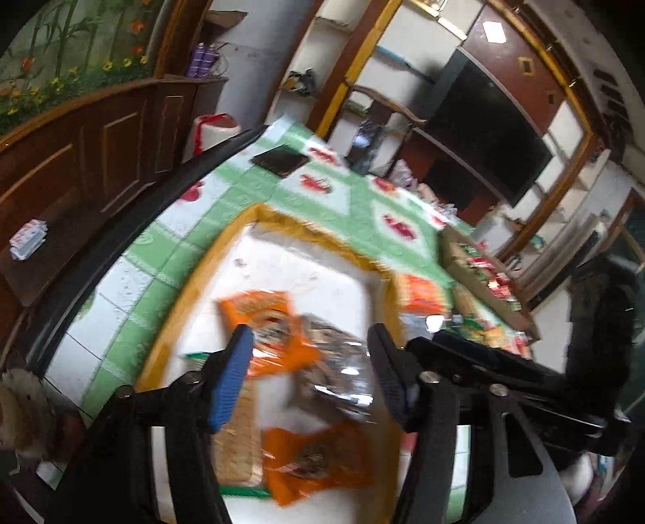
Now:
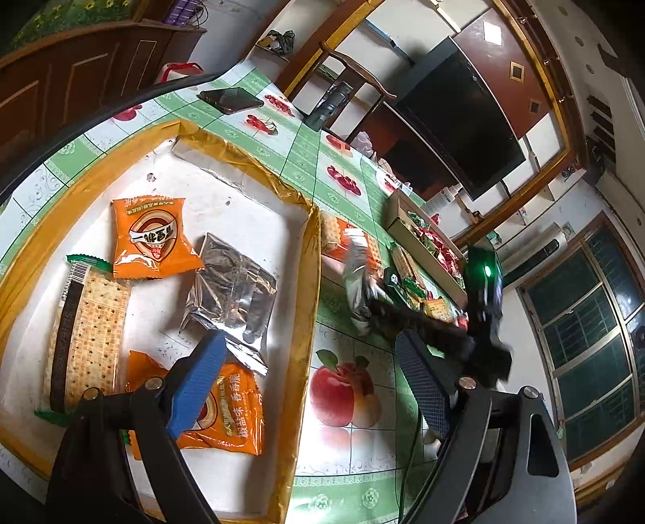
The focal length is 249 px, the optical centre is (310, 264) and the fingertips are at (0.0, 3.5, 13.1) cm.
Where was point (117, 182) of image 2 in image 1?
[214, 278]
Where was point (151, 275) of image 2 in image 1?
[276, 367]
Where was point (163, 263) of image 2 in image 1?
[289, 359]
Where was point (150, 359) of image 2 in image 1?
[289, 433]
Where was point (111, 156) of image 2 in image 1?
[209, 258]
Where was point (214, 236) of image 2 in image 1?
[312, 316]
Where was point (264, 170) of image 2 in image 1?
[343, 246]
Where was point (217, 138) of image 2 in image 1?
[295, 219]
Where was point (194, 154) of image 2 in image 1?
[275, 235]
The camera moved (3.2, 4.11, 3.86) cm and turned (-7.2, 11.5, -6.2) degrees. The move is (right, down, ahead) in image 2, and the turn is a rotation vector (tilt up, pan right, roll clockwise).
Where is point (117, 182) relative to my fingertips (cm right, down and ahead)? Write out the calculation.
Same point in image 1: (214, 278)
Lens distortion: too large to triangulate
Estimated depth ≈ 14.7 cm
Right of the camera ≈ -15.5 cm
Down from the camera ≈ -6.6 cm
Offset = (right, down, depth) - fingertips = (-15.5, -6.6, 14.7) - (0.0, 3.5, 13.1) = (-15.5, -10.1, 1.6) cm
Would the fingertips close on that exact spot? no
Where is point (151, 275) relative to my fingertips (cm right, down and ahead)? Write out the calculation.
Same point in image 1: (276, 367)
Lens distortion: too large to triangulate
Estimated depth ≈ 13.6 cm
Right of the camera ≈ -10.2 cm
Down from the camera ≈ 0.7 cm
Offset = (right, down, depth) - fingertips = (-10.2, 0.7, 13.6) - (0.0, 3.5, 13.1) = (-10.2, -2.8, 0.5) cm
Would the fingertips close on that exact spot? no
